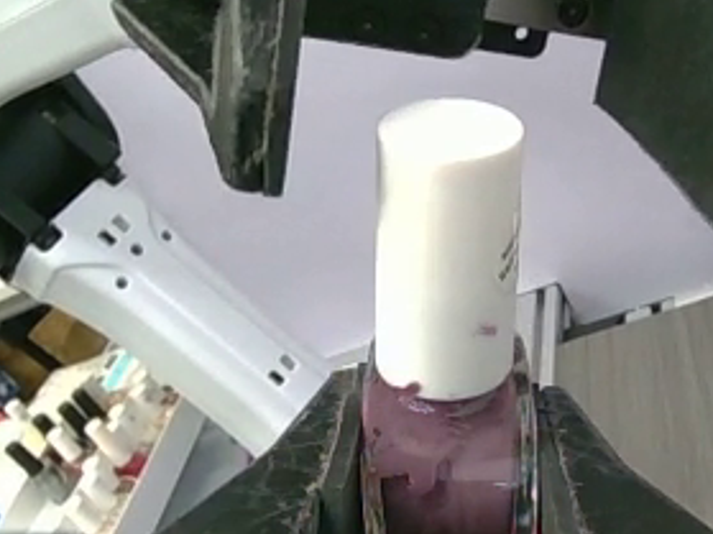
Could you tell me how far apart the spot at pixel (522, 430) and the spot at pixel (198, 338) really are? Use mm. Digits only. 391
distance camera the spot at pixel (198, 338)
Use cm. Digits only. 49.4
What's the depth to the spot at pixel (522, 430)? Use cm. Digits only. 11.4
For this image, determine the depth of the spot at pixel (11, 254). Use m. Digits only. 0.468
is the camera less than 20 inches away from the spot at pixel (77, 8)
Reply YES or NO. YES
